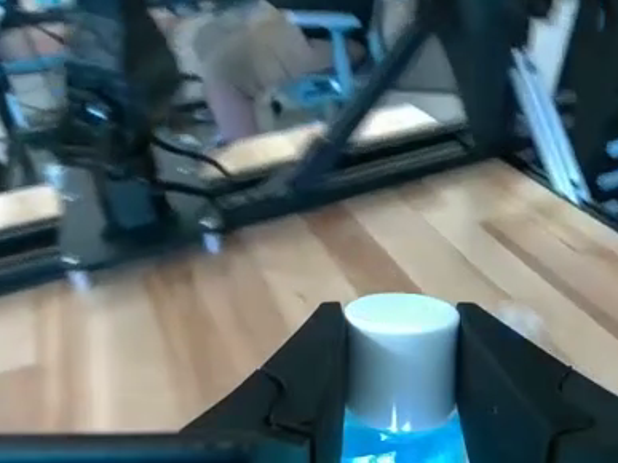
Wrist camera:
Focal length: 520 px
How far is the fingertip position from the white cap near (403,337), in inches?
~0.9 in
